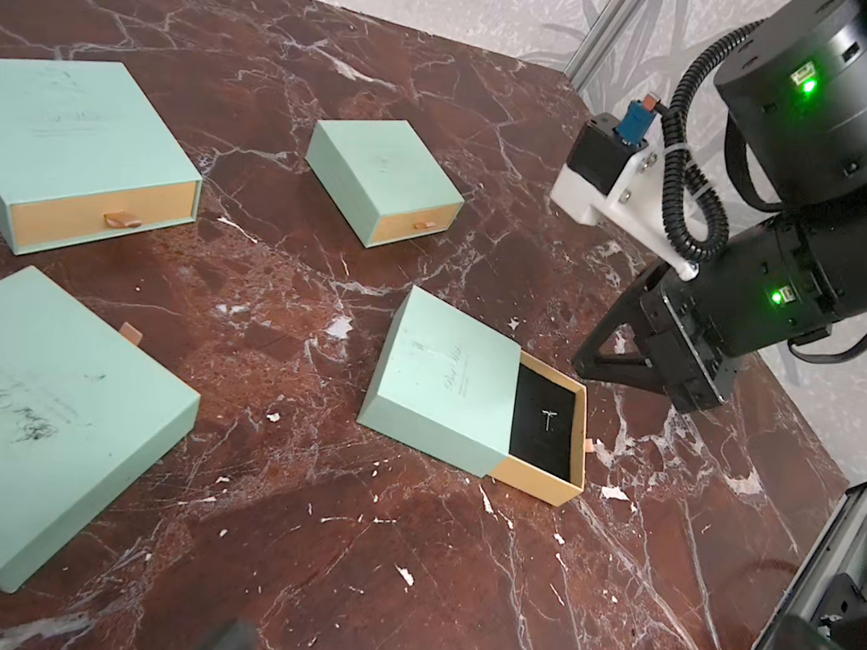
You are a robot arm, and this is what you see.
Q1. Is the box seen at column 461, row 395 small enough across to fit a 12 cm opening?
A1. yes

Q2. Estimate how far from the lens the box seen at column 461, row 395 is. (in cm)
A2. 33.6

